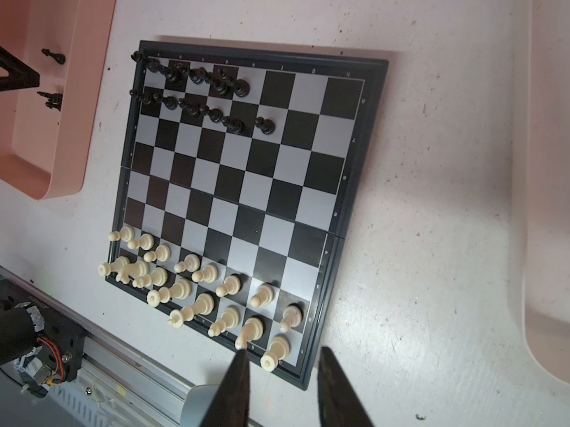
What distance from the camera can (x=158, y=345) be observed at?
31.9 centimetres

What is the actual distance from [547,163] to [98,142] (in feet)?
1.433

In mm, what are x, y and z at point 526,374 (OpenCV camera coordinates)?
(166, 103, 194)

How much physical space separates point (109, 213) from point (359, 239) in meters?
0.300

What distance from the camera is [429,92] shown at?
205 mm

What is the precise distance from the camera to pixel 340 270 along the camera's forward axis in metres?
0.237

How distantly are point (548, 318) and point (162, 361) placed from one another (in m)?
0.354

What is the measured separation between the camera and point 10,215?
42.1 cm

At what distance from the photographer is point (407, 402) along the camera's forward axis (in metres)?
0.224

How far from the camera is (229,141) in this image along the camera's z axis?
247 millimetres

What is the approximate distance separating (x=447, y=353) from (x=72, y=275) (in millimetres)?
440

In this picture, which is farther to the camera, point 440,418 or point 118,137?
point 118,137

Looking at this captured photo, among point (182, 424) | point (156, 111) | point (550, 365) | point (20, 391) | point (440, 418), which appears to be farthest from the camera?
point (20, 391)

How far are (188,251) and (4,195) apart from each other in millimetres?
384

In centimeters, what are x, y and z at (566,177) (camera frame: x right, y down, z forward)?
(17.9, -2.2, 17.8)

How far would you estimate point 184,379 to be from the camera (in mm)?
310

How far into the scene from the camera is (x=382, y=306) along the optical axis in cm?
22.6

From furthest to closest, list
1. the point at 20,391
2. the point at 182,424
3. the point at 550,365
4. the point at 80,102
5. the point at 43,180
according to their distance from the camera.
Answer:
the point at 20,391, the point at 43,180, the point at 80,102, the point at 182,424, the point at 550,365

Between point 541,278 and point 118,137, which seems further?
point 118,137

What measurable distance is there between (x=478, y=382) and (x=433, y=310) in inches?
2.13

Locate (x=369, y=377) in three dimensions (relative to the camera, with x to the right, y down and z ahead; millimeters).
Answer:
(70, 127, 233)

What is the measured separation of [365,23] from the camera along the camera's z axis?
0.219 m

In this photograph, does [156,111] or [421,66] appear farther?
[156,111]
